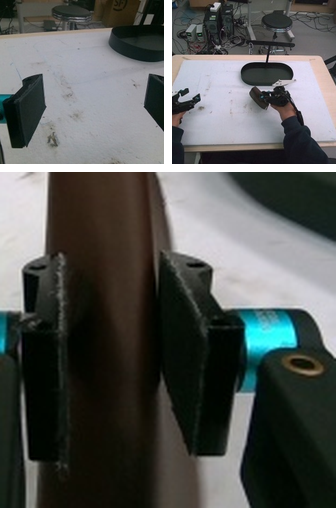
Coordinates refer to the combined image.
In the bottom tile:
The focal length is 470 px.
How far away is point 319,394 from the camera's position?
74mm

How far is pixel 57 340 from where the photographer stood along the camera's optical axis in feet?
0.263

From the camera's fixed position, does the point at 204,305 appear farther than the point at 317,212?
No

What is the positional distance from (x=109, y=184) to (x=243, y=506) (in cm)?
10.9

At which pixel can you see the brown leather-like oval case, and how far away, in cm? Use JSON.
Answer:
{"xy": [109, 277], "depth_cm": 10.9}

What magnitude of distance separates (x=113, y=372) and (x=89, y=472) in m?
0.021

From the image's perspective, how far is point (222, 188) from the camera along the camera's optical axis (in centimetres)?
24.0

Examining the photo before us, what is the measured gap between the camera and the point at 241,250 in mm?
218

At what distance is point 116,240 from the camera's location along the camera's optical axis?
11.3 centimetres

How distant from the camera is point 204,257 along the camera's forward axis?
217 millimetres

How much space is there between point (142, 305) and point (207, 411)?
0.100 ft

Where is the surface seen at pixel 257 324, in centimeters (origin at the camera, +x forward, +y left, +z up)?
(9.2, -1.6, 0.3)

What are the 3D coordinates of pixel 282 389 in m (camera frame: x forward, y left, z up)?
(0.074, -0.016, -0.007)

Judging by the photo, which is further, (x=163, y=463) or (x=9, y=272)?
(x=9, y=272)

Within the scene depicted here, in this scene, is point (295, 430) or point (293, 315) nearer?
point (295, 430)

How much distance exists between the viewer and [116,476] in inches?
3.80

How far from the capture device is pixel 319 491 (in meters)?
0.063
